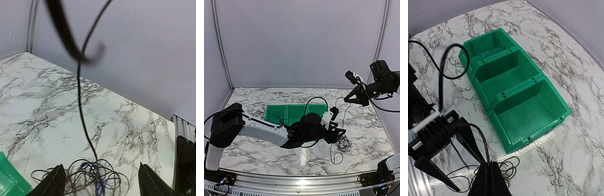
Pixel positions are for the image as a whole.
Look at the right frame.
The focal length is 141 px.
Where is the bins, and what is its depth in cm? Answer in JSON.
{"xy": [507, 73], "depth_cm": 45.3}
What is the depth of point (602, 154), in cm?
29.1
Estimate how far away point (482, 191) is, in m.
0.060
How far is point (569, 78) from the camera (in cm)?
41.5
